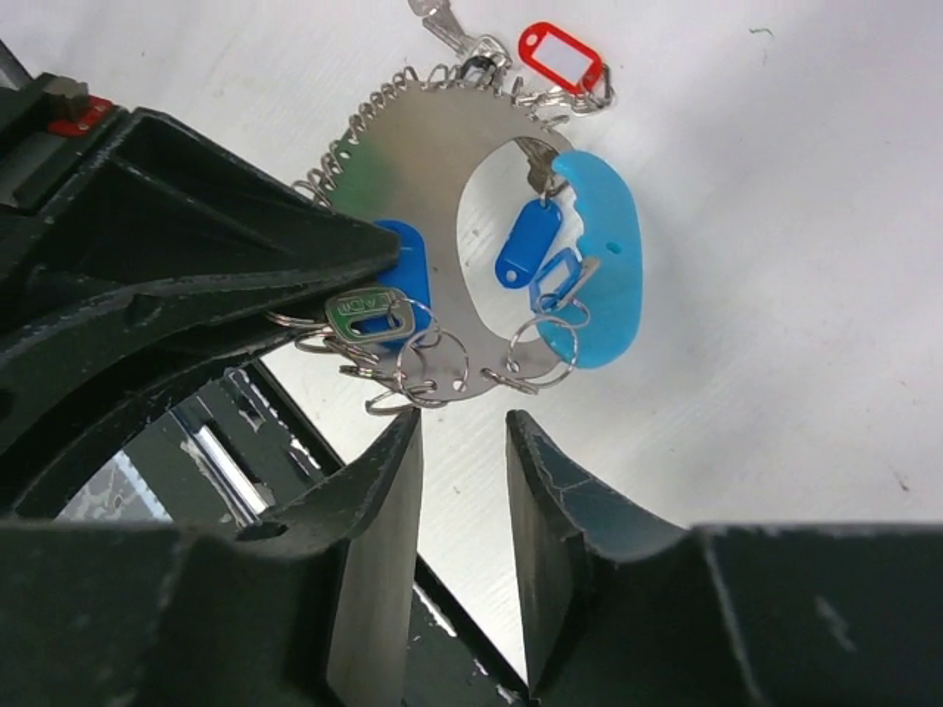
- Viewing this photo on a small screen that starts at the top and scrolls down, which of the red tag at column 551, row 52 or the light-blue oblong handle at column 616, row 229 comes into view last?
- The light-blue oblong handle.
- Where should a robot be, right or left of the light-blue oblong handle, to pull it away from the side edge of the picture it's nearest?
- Left.
